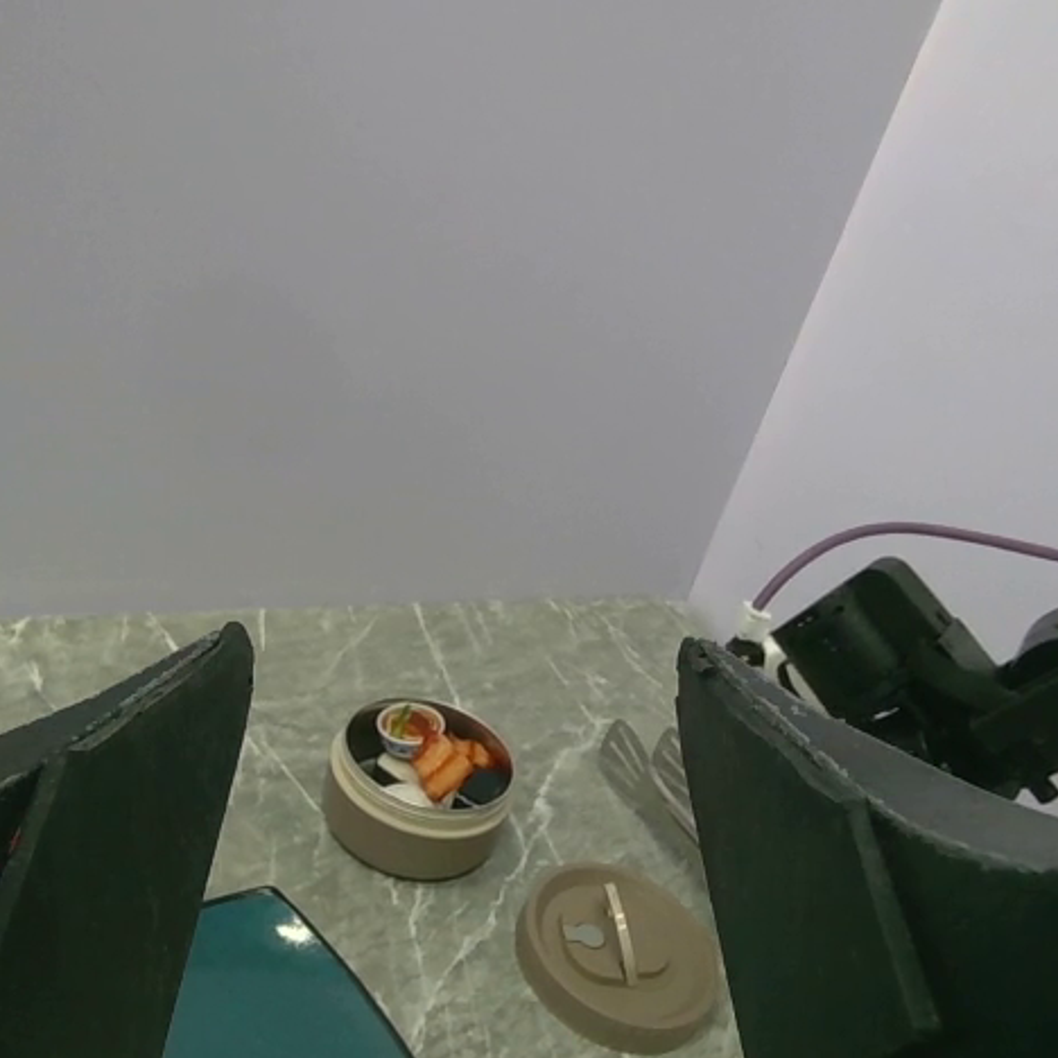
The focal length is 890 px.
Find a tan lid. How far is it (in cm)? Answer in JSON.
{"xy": [618, 959], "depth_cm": 48.8}
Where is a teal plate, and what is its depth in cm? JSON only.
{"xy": [276, 1011], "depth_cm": 40.0}
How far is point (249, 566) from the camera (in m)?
0.721
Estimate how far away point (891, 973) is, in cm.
6.9
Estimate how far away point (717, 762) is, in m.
0.123
